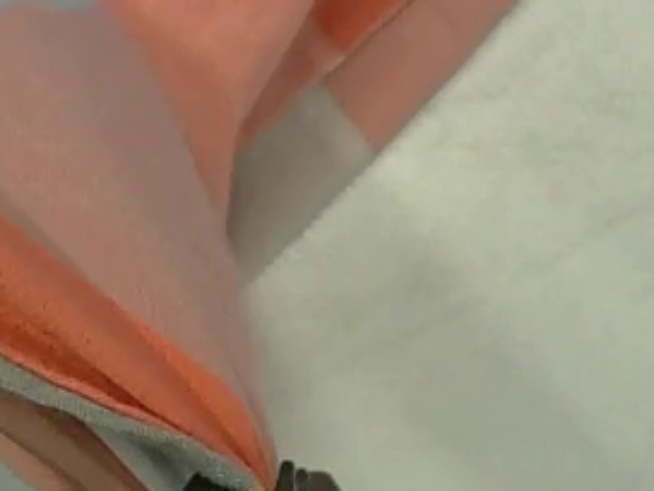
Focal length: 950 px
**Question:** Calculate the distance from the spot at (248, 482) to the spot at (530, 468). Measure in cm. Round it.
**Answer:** Roughly 18 cm

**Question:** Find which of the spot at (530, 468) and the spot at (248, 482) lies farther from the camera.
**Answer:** The spot at (530, 468)

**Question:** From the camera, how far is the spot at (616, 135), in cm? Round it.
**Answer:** Roughly 30 cm

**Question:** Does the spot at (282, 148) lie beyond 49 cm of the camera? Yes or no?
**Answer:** No

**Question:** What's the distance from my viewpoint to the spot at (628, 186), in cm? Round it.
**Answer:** Roughly 29 cm

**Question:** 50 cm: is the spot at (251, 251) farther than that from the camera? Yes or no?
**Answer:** No

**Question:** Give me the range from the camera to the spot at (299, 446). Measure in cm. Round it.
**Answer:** Roughly 28 cm

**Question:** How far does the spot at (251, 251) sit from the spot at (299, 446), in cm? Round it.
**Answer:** Roughly 6 cm

